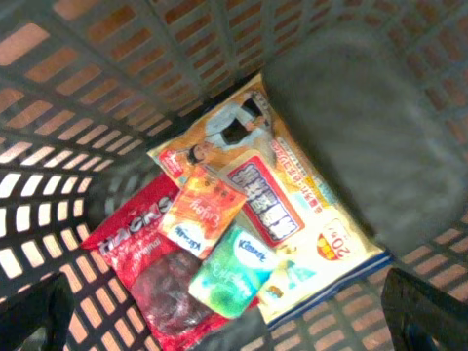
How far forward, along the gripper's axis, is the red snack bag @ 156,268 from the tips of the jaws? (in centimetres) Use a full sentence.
In the pointing direction, the distance still to close between the jaws and the red snack bag @ 156,268 is 16.2cm.
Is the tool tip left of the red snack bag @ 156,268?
no
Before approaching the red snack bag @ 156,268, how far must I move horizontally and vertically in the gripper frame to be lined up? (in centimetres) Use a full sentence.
To center the red snack bag @ 156,268 on the tool axis, the gripper moves 7.0cm left and 14.0cm down.
